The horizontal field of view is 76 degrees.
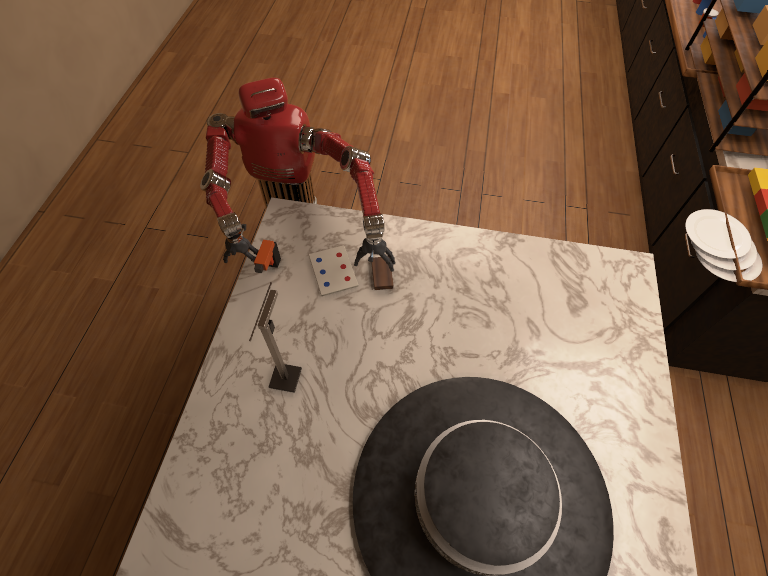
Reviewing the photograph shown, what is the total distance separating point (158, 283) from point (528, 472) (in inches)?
100.99

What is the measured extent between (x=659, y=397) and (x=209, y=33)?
4.779 m

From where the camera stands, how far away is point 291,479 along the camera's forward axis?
164.6cm

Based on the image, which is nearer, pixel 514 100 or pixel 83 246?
pixel 83 246

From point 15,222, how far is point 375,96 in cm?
280.4

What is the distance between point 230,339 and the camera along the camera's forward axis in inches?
75.63

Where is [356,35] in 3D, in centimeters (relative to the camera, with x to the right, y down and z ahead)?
(-26.0, -238.4, 463.9)

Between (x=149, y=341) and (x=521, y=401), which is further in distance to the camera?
(x=149, y=341)

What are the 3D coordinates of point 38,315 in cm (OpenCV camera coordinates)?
(-210.8, 16.8, 299.8)

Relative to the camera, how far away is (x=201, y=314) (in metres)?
3.015

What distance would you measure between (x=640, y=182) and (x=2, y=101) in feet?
14.181

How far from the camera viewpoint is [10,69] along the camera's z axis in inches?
120.46

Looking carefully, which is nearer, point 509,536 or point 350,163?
point 509,536

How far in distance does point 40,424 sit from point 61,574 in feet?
2.568

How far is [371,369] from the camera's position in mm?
1861

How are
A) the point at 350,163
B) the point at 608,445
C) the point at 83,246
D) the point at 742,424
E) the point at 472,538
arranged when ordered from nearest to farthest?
1. the point at 472,538
2. the point at 608,445
3. the point at 350,163
4. the point at 742,424
5. the point at 83,246

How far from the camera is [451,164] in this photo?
3.735 meters

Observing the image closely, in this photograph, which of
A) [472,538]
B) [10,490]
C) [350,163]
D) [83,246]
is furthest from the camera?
[83,246]

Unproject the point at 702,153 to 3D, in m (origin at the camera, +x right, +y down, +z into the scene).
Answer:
(1.829, -0.772, 2.822)

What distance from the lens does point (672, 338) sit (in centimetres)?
282.4

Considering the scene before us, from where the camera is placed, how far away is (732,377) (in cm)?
283.5

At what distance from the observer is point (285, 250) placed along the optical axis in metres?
2.155

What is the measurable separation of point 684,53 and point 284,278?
2.716 metres
